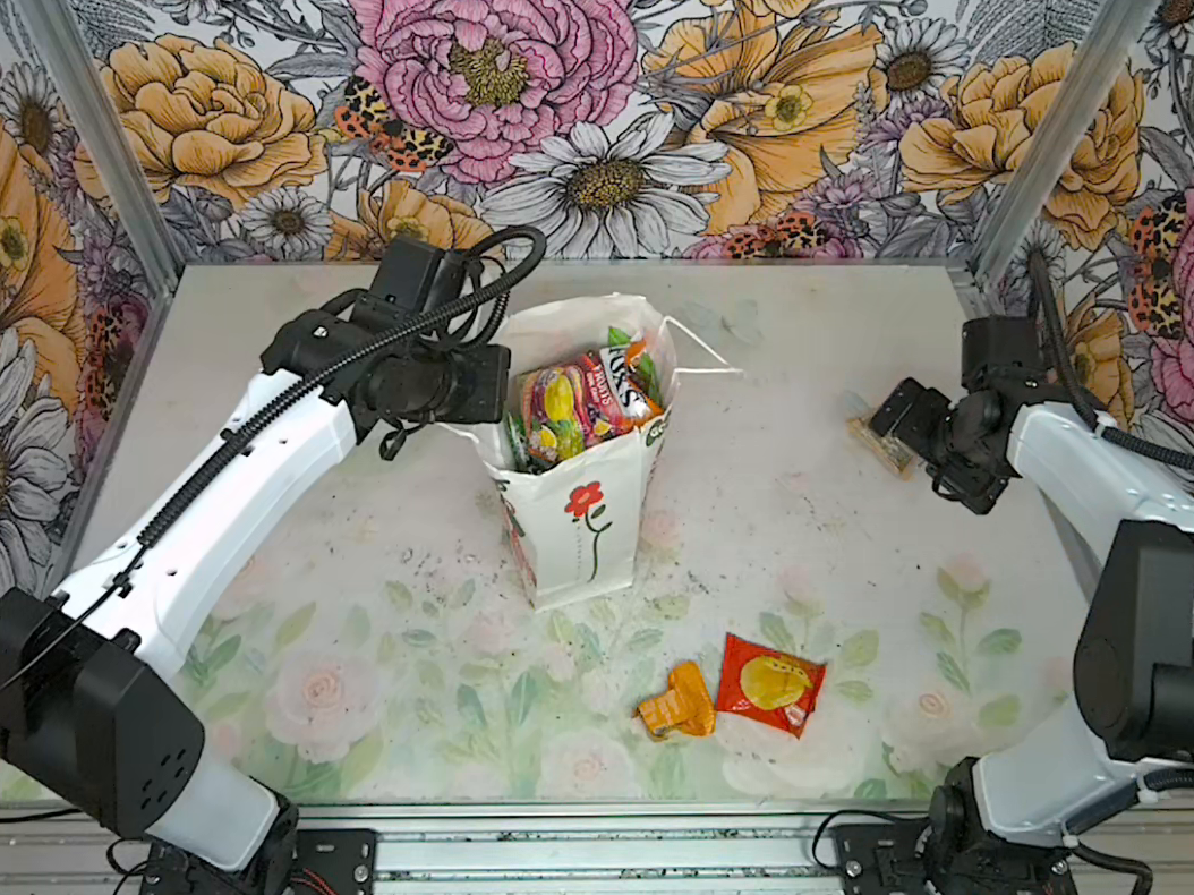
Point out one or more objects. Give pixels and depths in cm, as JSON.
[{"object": "small orange snack packet", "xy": [688, 707], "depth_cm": 83.9}, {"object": "red yellow snack packet", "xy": [760, 685], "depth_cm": 84.1}]
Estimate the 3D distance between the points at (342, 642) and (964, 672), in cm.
63.8
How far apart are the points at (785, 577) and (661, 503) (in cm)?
16.0
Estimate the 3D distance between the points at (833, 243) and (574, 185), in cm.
39.9
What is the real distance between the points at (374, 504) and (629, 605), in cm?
31.0
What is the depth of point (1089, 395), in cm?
67.0
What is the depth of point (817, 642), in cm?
89.6
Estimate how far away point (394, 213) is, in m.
1.200
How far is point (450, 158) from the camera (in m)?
1.130
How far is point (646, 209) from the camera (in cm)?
120.1
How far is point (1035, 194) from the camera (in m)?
1.156
